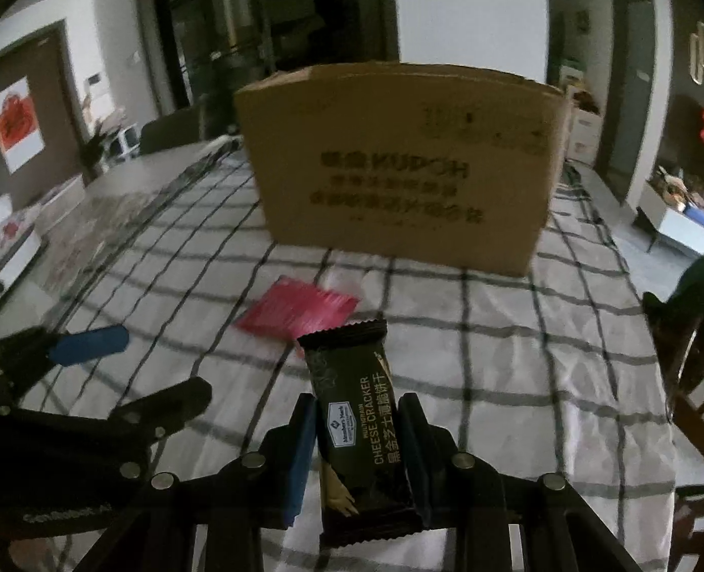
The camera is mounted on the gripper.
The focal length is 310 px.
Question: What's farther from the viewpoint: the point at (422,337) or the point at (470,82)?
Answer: the point at (422,337)

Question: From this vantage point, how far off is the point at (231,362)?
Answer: 19.6 cm

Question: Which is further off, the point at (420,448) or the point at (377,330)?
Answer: the point at (377,330)

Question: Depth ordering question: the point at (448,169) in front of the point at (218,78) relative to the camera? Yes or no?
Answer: yes

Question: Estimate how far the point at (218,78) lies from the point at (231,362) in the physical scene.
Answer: 192.5 cm

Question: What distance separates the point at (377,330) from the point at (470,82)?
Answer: 14.9 cm

